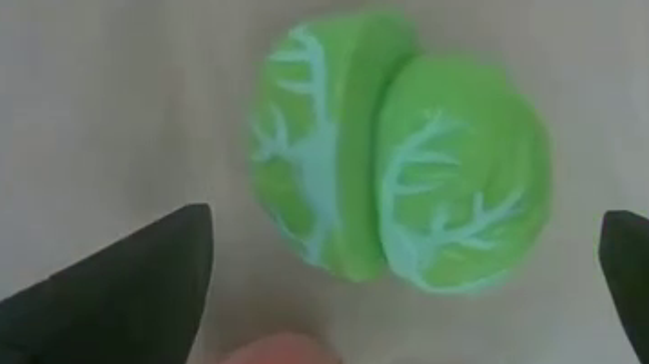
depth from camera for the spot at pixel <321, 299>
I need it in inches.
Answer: It's roughly 5.4 inches from the lens.
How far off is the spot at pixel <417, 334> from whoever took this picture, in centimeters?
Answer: Around 14.5 centimeters.
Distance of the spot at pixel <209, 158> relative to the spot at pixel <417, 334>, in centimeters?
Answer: About 6.5 centimeters, straight-line.
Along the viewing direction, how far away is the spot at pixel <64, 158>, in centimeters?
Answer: The camera is 11.9 centimeters from the spot at pixel <64, 158>.
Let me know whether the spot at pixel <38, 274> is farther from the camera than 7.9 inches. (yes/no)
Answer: No
